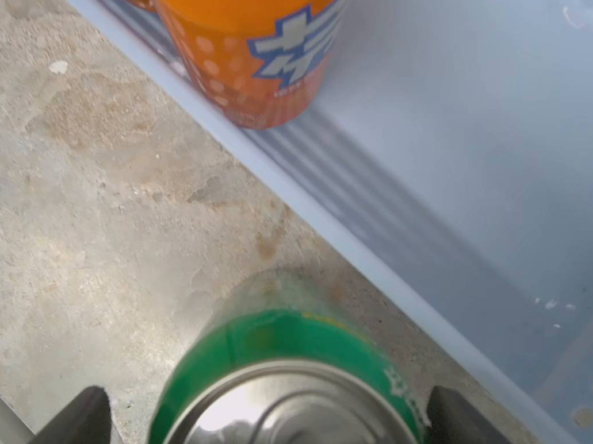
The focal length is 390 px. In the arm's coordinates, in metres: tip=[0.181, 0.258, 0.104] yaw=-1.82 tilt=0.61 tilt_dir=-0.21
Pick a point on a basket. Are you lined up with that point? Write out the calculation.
Basket: at (509, 87)
Where the gripper would land if lowered vertically: (269, 405)
Error right in the image ≈ 0.116 m
Error up in the image ≈ 0.109 m
Image right, in the arm's axes = (cos(yaw), sin(yaw)) = (cos(-1.82), sin(-1.82)) = (-0.247, -0.969)
Image up, in the arm's axes = (-sin(yaw), cos(yaw)) = (0.969, -0.247)
Move = error right · image right + error up · image up = 0.116 · (-0.247, -0.969) + 0.109 · (0.969, -0.247) = (0.077, -0.139) m
Target = tip + move = (0.181, 0.258) + (0.077, -0.139) = (0.258, 0.119) m
Length of the move = √(0.077² + (-0.139)²) = 0.159 m
Lined up (within 0.02 m)? 0.159 ≥ 0.02, so no
